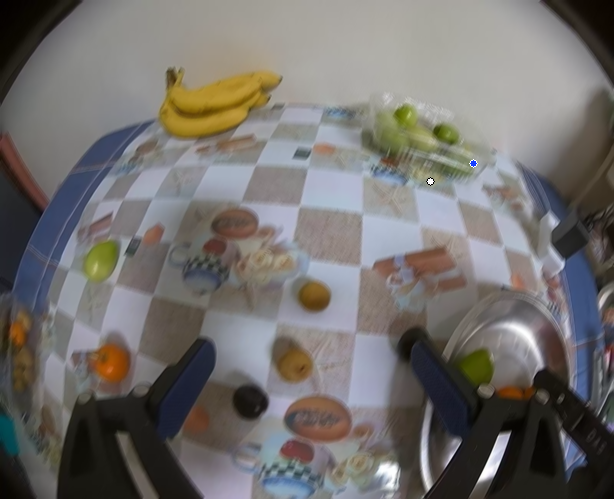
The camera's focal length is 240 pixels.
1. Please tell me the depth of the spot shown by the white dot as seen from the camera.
27.1 cm
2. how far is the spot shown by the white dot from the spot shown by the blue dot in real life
7.2 cm
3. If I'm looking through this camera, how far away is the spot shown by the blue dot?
23.9 cm
